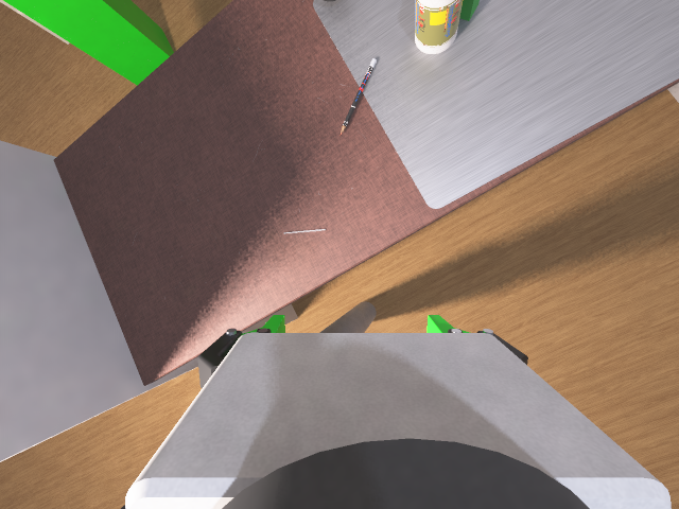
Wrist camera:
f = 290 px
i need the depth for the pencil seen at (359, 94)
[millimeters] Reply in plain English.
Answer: Roughly 451 mm from the viewpoint.
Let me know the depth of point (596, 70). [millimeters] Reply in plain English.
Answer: 377 mm from the camera.
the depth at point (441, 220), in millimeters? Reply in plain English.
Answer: Approximately 1133 mm.
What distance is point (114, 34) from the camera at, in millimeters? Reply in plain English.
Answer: Point (114, 34) sits about 1213 mm away.
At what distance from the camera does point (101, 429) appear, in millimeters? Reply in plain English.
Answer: Estimated at 1546 mm.
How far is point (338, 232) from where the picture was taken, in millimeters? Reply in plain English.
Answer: I'd say 464 mm.
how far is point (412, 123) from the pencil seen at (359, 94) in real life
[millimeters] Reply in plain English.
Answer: Just about 96 mm.
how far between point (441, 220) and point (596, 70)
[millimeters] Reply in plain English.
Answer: About 765 mm apart.
